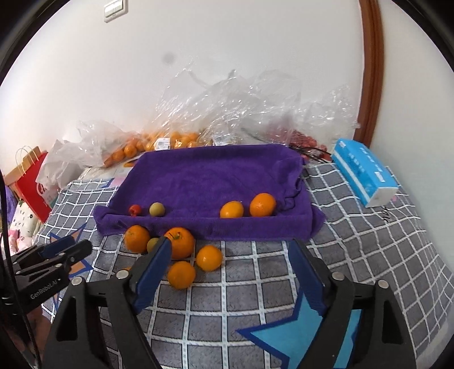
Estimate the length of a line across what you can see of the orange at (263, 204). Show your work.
Physical span ≈ 3.7 cm
Opposite edges: (250, 204), (275, 204)
Span in the image = 275 − 250 = 25 px
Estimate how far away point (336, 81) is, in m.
0.386
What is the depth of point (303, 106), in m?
0.430
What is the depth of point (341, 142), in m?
0.307
